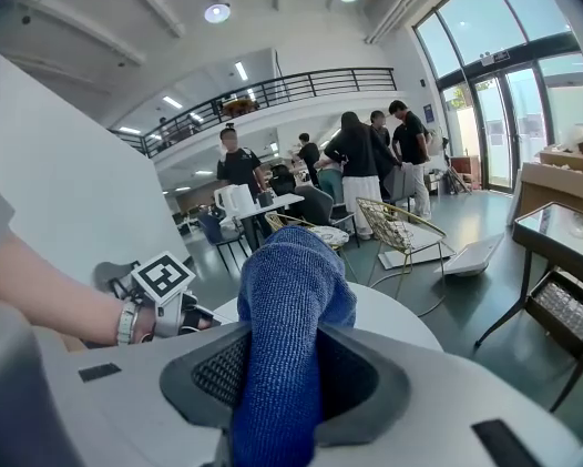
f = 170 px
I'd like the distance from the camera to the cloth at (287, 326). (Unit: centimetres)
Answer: about 7.2 centimetres
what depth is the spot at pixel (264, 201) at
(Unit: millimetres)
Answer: about 1366 millimetres
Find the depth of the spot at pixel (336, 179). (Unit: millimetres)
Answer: about 1926 millimetres
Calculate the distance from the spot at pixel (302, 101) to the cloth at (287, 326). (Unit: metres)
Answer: about 4.815 metres
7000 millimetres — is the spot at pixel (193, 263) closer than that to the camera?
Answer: yes
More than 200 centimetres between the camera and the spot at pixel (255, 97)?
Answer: yes
